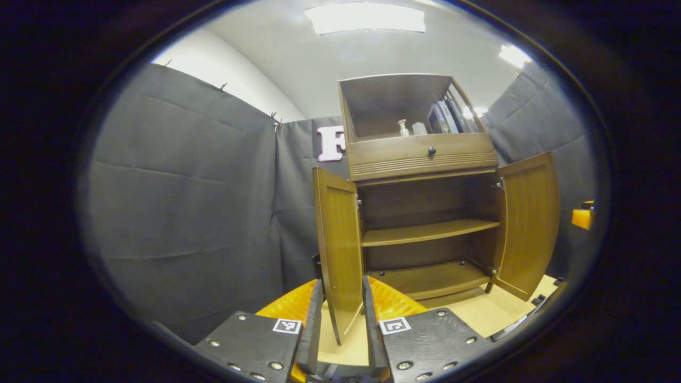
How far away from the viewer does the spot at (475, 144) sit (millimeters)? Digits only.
306

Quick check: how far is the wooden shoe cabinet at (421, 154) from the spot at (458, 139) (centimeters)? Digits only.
12

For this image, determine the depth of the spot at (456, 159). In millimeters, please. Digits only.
314

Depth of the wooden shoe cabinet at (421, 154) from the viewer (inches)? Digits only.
13

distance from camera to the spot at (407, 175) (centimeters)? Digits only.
34

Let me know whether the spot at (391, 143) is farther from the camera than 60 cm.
nope

